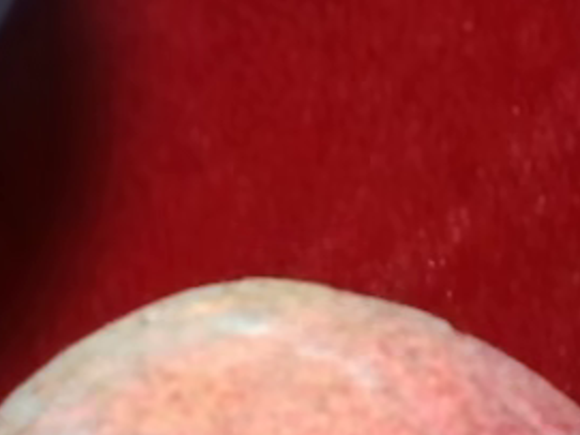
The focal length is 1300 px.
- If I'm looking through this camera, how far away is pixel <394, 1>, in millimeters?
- 173 mm
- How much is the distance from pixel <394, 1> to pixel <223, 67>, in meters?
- 0.025 m
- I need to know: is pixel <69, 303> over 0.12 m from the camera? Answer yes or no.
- yes
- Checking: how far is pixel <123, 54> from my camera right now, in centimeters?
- 16.6 cm
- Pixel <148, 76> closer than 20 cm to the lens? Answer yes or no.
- yes
